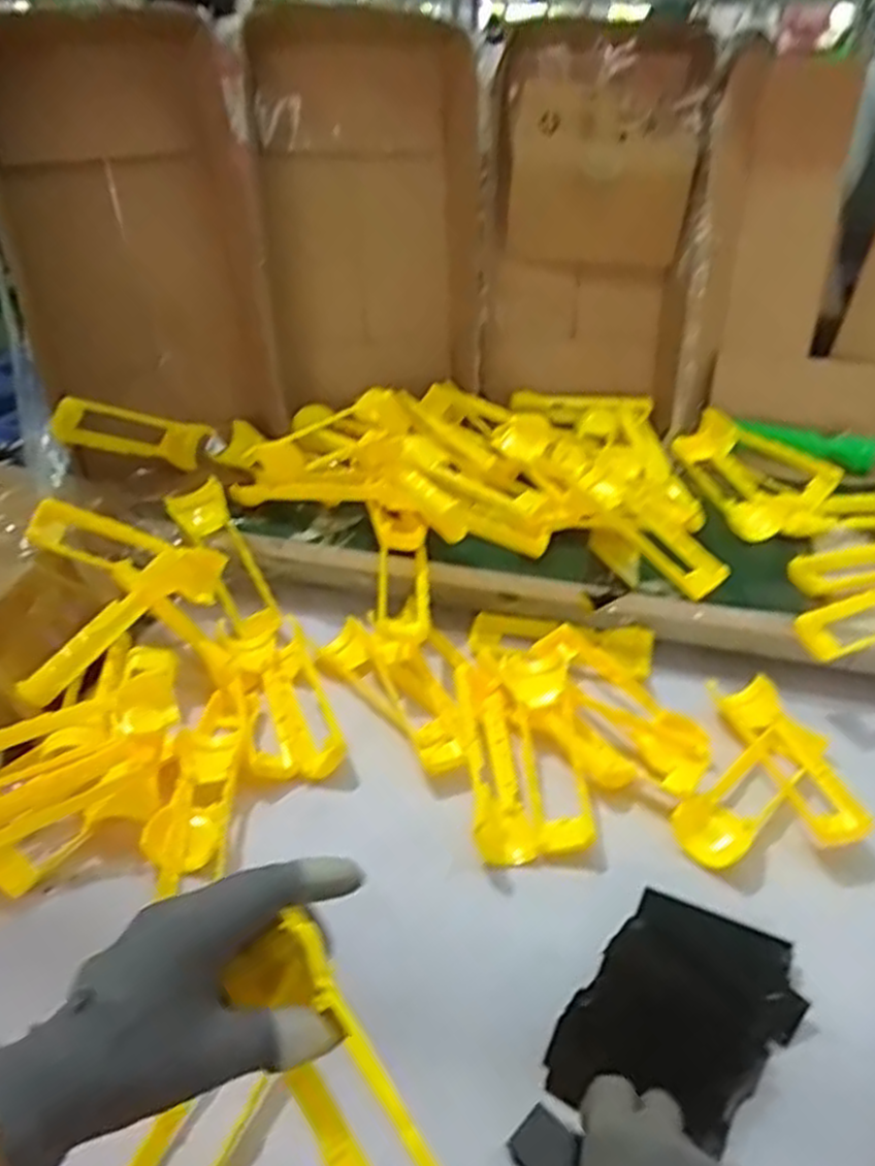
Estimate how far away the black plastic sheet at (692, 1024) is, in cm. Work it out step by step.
Edge pixels: (696, 906), (572, 1108)
Physical size ≈ 13.8 cm
Apparent size = √((696 - 572)² + (1108 - 906)²) = 237 px
Focal length ≈ 800 px
Depth = focal length · physical size / apparent size = 800 · 13.8 / 237 = 46.6 cm
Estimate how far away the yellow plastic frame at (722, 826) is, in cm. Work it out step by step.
Edge pixels: (688, 858), (796, 766)
Physical size ≈ 10.6 cm
Apparent size = √((796 - 688)² + (858 - 766)²) = 142 px
Depth = focal length · physical size / apparent size = 800 · 10.6 / 142 = 59.7 cm
